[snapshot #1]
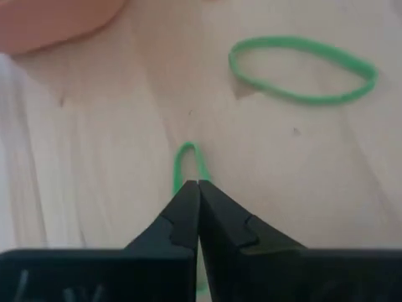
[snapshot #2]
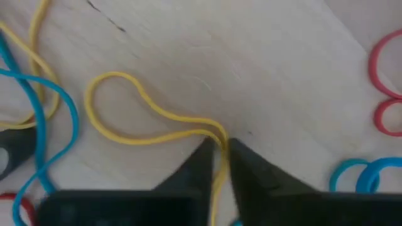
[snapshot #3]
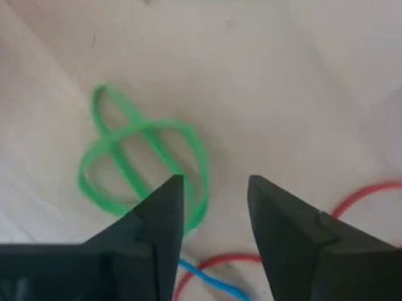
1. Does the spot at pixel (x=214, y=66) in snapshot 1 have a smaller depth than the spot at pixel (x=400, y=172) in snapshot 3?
Nope.
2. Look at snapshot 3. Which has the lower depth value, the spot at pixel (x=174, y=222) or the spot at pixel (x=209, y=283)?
The spot at pixel (x=174, y=222).
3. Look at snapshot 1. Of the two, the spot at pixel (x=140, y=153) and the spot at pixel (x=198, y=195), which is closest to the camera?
The spot at pixel (x=198, y=195).
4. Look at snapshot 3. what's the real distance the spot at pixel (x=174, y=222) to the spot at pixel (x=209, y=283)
Approx. 71 mm.
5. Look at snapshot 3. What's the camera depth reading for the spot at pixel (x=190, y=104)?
Approx. 128 mm.
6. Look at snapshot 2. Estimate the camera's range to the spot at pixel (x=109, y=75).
Approx. 78 mm.
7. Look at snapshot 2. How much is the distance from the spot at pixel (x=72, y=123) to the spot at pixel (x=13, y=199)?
Approx. 47 mm.
